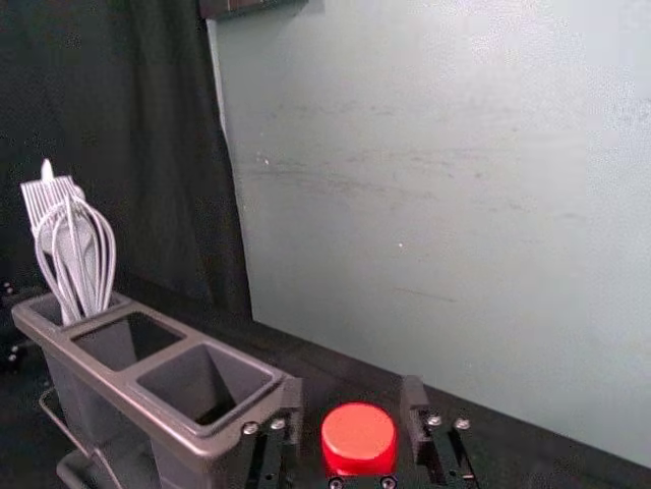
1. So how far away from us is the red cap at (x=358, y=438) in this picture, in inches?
6.1in
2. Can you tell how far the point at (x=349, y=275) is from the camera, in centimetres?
83.7cm
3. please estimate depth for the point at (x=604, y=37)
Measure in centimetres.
48.7cm
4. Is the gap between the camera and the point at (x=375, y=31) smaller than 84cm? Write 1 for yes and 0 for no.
1
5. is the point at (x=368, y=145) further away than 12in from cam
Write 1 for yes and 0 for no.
1
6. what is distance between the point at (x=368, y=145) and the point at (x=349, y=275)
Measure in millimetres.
271mm
